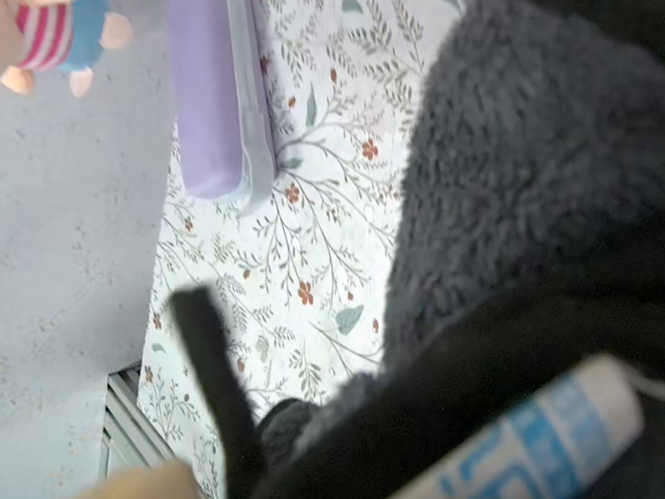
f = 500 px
deeper object, the point at 52,352 vs the point at 365,231 - the point at 52,352
depth reading for the point at 137,389 - 69.1 cm
the point at 254,119 depth value - 41.0 cm
the point at 147,36 depth (from camera) - 56.8 cm
the point at 329,81 range from camera - 37.7 cm
the point at 112,96 depth - 57.3 cm
